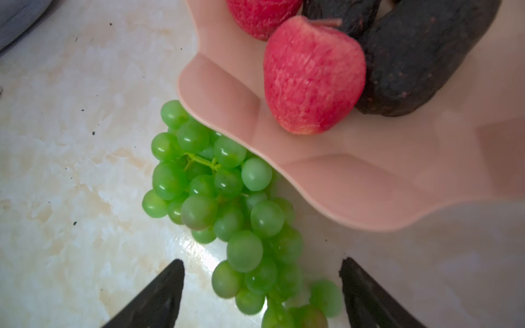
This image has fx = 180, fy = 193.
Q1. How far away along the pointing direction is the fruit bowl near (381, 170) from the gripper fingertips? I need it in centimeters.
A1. The axial distance from the jaws to the fruit bowl near (381, 170) is 2.5 cm.

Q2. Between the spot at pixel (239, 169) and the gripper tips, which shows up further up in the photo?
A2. The spot at pixel (239, 169) is further up in the photo.

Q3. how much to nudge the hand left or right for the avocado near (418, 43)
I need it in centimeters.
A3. To line the gripper up with the avocado near (418, 43), it needs to move 7.7 cm to the right.

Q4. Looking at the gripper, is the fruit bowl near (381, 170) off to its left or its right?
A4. Compared with the jaws, the fruit bowl near (381, 170) is off to the right.

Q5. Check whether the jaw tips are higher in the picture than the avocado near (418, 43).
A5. No.

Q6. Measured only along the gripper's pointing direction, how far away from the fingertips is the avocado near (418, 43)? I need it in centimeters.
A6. Along the gripper's pointing direction, the avocado near (418, 43) lies ahead of the fingertips by 4.1 cm.

